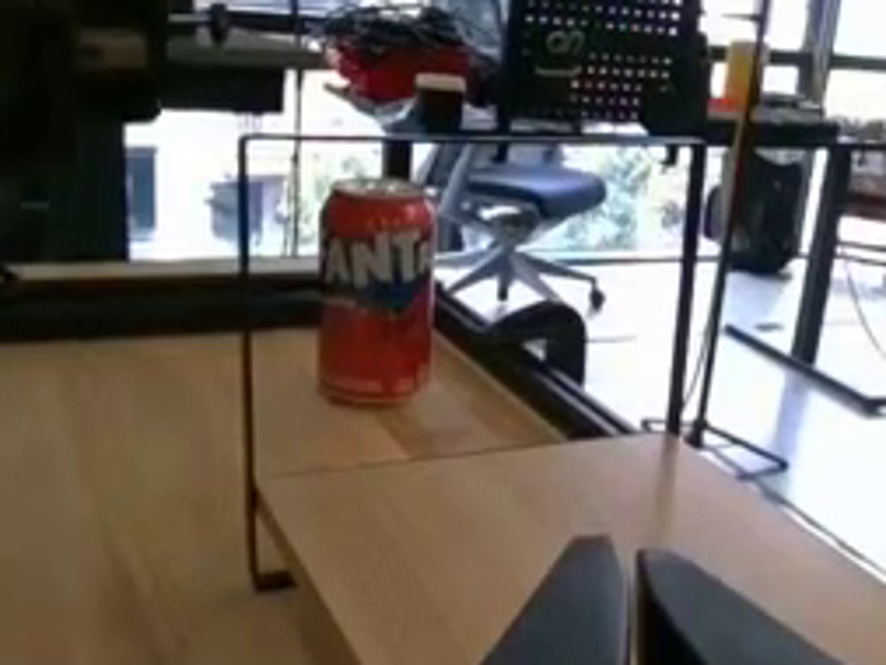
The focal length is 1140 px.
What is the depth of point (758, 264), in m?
4.132
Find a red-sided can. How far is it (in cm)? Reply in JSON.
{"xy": [372, 355], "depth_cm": 63.8}
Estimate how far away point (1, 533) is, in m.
0.481
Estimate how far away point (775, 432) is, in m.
3.079
